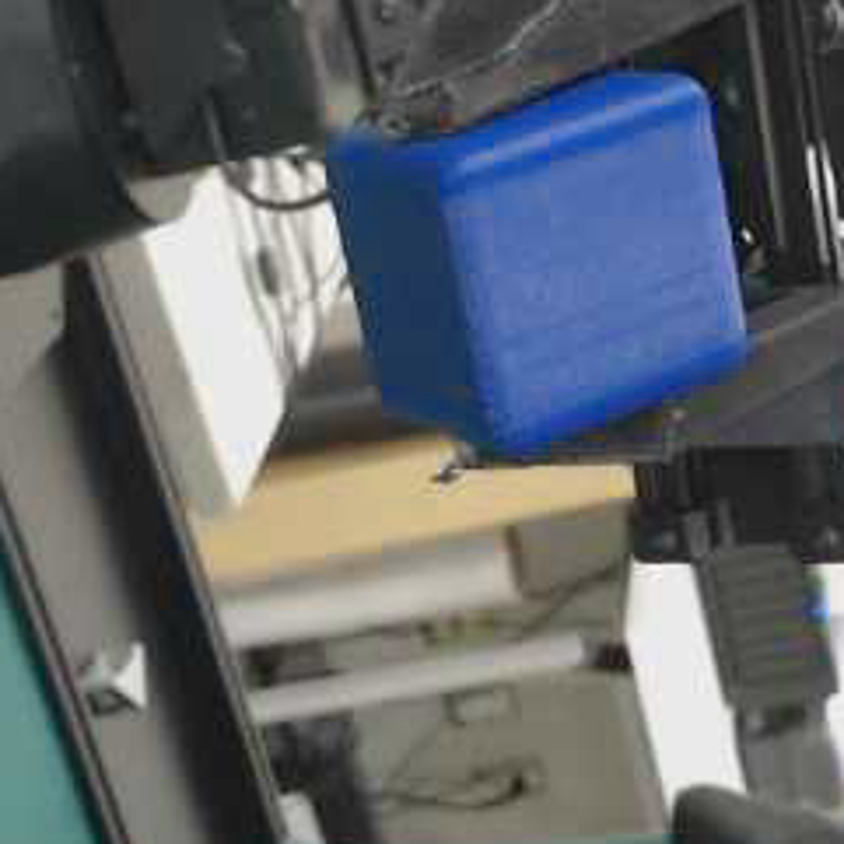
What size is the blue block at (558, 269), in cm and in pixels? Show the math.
True size ≈ 4.9 cm
Endpoints: (363, 313), (729, 231)
Size in pixels = √((729 - 363)² + (313 - 231)²) = 375 px
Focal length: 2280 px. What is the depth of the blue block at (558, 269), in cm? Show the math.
Distance from the camera = focal length · true size / size in pixels = 2280 · 4.9 / 375 = 29.8 cm
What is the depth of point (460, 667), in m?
2.06
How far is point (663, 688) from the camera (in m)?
2.15
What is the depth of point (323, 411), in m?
2.06
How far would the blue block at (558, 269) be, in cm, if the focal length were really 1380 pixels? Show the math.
Distance from the camera = focal length · true size / size in pixels = 1380 · 4.9 / 375 = 18.0 cm
